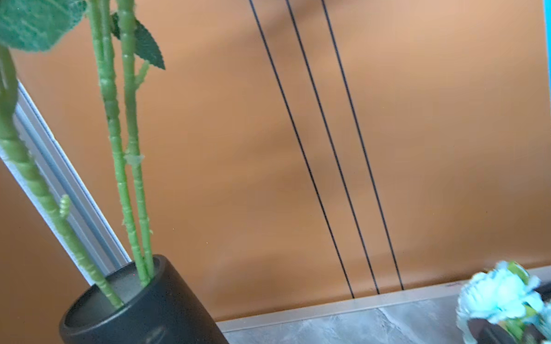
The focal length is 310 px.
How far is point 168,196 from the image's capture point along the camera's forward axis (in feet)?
1.518

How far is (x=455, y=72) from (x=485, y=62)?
31mm

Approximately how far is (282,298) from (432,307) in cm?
22.2

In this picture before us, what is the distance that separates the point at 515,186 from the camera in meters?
0.325

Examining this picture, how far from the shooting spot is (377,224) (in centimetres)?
39.3

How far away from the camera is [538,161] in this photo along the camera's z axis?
307mm

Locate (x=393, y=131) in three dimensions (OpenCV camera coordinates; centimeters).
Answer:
(13.7, -4.5, 34.1)

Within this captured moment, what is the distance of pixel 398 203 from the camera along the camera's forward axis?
374mm

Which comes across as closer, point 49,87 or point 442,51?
point 442,51

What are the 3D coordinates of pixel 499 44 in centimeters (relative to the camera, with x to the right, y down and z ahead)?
(22.6, -12.1, 27.8)

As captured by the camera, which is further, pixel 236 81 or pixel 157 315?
pixel 236 81

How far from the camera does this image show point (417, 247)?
39.0 centimetres

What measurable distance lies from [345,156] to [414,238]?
0.461ft

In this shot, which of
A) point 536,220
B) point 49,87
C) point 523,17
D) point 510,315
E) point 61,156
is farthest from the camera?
point 61,156

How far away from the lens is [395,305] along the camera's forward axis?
1.251 feet

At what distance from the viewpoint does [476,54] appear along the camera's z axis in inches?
11.31

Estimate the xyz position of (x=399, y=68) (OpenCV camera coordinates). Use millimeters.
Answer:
(134, -104, 314)

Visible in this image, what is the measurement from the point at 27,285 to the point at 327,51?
0.452 meters

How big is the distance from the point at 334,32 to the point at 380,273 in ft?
0.989

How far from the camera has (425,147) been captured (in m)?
0.338

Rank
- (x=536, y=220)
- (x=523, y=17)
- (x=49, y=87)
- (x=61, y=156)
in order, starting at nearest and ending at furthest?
(x=523, y=17) < (x=536, y=220) < (x=49, y=87) < (x=61, y=156)

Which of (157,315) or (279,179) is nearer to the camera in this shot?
(157,315)

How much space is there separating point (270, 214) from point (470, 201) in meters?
0.257
